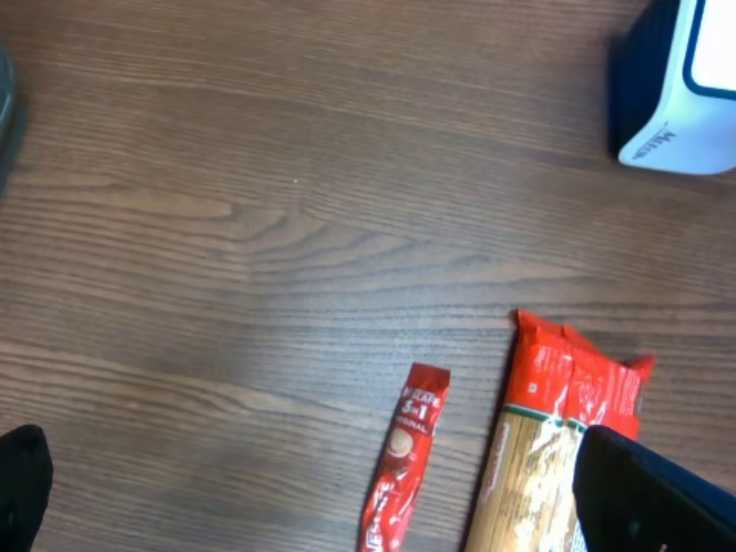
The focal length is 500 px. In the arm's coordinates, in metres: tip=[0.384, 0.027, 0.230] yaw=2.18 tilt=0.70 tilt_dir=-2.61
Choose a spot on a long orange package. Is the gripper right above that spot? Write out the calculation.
Long orange package: pixel (387, 515)
Spot straight below the gripper: (279, 417)
Gap right in the image ≈ 0.067 m
Gap up in the image ≈ -0.058 m
Image right, in the arm's axes = (cos(yaw), sin(yaw)) = (cos(2.18), sin(2.18)) = (-0.572, 0.820)
Image up, in the arm's axes = (-sin(yaw), cos(yaw)) = (-0.820, -0.572)
Move = gap right * image right + gap up * image up = 0.067 * (-0.572, 0.820) + (-0.058) * (-0.820, -0.572) = (0.009, 0.088) m
Target = tip + move = (0.384, 0.027) + (0.009, 0.088) = (0.393, 0.115) m
Distance to move = sqrt(0.009^2 + 0.088^2) = 0.088 m
Lined up (within 0.02 m)? 0.088 >= 0.02, so no
